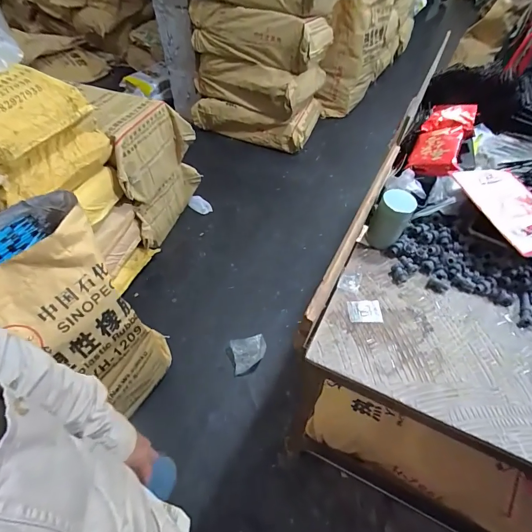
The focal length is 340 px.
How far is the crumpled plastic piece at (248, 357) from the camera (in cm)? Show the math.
Edges: (232, 353), (266, 346)
Physical size ≈ 14.1 cm
Apparent size = √((266 − 232)² + (353 − 346)²) = 35 px
Distance from the camera = focal length × physical size / apparent size = 340 × 14.1 / 35 = 137.0 cm
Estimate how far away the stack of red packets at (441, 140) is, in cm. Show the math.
Edges: (454, 105), (429, 176)
Physical size ≈ 17.9 cm
Apparent size = √((454 − 429)² + (176 − 105)²) = 75 px
Distance from the camera = focal length × physical size / apparent size = 340 × 17.9 / 75 = 81.1 cm
